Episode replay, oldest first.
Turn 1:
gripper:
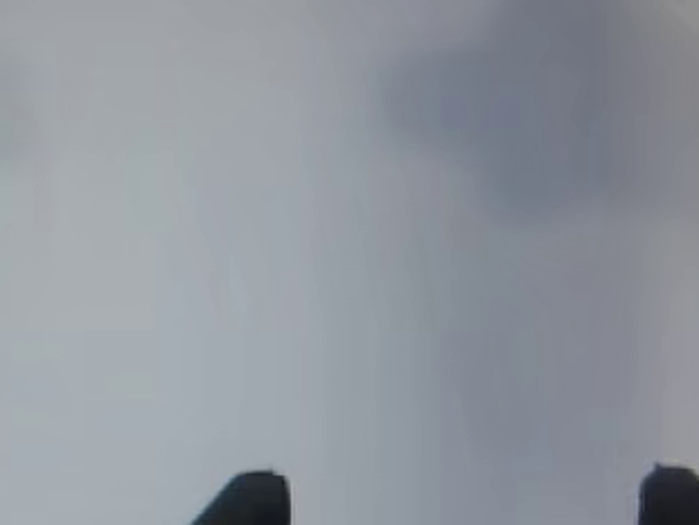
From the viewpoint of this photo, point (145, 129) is 28.6 cm away.
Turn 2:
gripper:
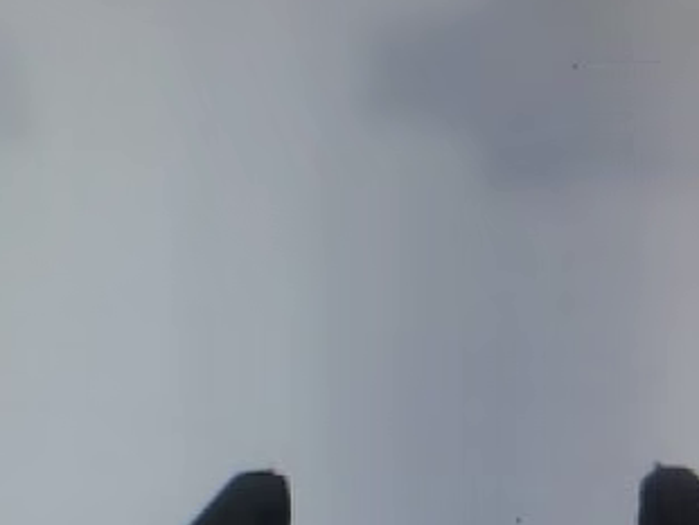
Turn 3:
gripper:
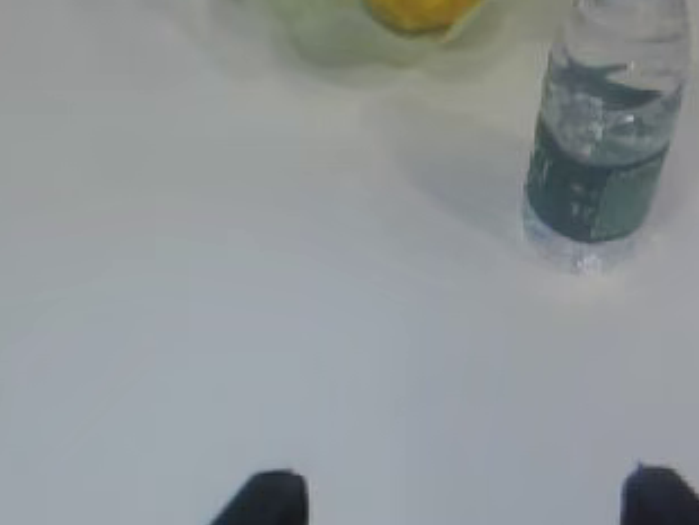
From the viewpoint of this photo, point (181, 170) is 53.8 cm away.
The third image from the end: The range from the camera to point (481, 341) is 29.5 cm.
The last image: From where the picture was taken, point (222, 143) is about 54.8 cm away.
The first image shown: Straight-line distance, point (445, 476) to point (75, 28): 14.9 cm.
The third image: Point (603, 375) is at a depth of 47.1 cm.
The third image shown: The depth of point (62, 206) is 52.6 cm.
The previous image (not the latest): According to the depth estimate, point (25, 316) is 28.2 cm from the camera.
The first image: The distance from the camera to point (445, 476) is 29.5 cm.
